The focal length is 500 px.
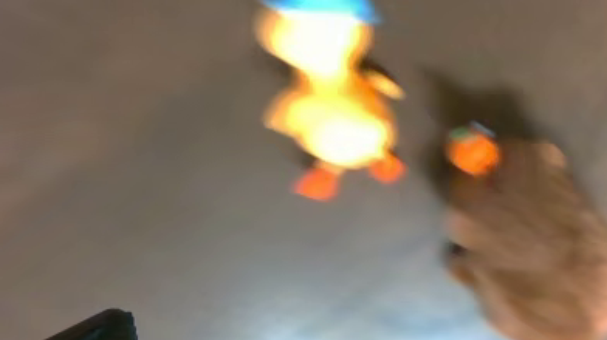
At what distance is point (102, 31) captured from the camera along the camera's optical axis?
1.002ft

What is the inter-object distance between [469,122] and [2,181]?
0.915 feet

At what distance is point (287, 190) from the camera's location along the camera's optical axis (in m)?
0.305

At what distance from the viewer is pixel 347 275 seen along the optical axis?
307mm

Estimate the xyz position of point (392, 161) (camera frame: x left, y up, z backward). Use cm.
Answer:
(-5.4, 0.5, -29.8)

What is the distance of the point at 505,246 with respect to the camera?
9.41 inches

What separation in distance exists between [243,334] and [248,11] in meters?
0.194

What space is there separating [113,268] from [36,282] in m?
0.047

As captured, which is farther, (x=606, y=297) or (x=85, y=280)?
(x=85, y=280)

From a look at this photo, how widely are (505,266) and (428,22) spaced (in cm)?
14.6

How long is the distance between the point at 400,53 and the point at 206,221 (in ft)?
0.501

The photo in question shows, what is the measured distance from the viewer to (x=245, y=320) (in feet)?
1.032

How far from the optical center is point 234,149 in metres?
0.305

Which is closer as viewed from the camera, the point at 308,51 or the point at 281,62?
the point at 308,51

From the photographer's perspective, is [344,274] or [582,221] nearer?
[582,221]

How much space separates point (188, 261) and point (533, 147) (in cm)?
21.1

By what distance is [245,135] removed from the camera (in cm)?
30.4

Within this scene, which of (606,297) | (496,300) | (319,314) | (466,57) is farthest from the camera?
(319,314)

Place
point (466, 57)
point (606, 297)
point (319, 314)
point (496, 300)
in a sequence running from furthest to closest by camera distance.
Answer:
point (319, 314) > point (466, 57) > point (496, 300) > point (606, 297)

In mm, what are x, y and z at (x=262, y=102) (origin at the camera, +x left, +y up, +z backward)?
(23, 39, -301)

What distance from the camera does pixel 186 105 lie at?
1.000 ft

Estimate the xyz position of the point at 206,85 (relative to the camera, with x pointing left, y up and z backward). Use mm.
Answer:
(55, 49, -303)

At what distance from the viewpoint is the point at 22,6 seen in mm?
308
